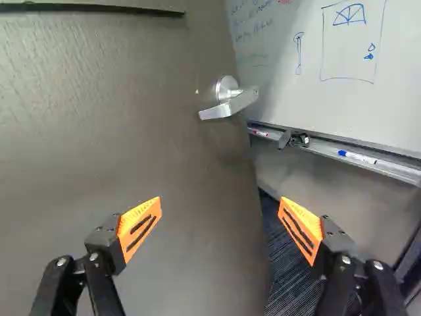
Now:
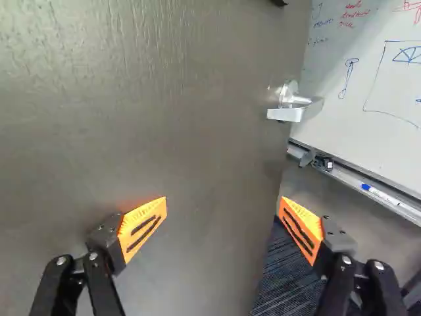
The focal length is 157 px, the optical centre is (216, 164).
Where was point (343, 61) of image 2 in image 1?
[291, 38]
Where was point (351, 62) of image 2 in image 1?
[298, 37]
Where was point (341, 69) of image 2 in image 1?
[291, 46]
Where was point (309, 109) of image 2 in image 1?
[235, 102]
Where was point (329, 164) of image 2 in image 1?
[306, 139]
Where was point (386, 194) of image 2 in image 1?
[362, 155]
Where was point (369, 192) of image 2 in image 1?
[346, 157]
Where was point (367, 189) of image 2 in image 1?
[344, 155]
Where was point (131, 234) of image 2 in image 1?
moved
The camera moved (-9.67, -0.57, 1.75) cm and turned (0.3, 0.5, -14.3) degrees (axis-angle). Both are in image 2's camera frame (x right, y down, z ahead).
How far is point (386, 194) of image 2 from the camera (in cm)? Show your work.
Same point in image 1: (362, 155)
Lens distortion: too large to triangulate
Depth ≈ 54.9 cm
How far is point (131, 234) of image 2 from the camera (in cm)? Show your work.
Same point in image 1: it moved, so can't triangulate
Depth ≈ 13.0 cm
